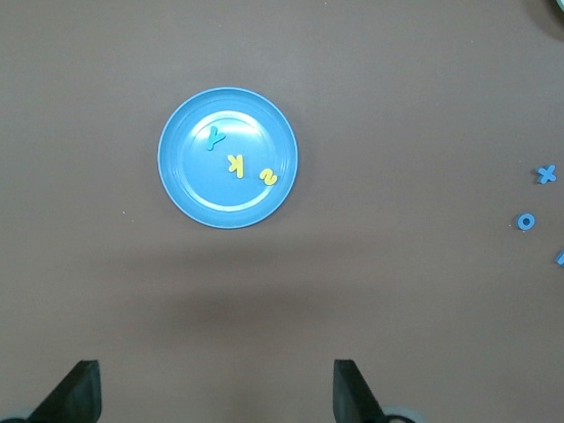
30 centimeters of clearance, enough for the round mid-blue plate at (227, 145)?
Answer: yes
